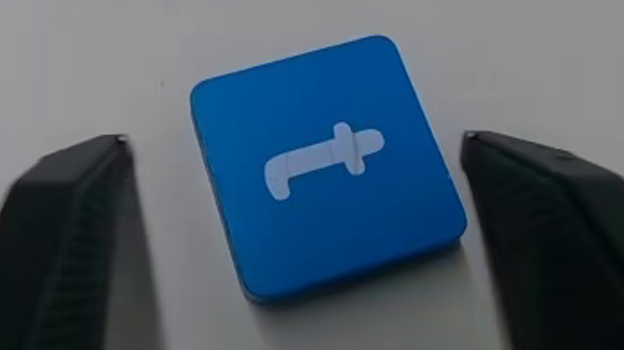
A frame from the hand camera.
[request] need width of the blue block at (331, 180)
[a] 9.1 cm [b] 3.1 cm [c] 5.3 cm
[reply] b
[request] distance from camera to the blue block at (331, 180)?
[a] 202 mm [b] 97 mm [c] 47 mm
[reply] b
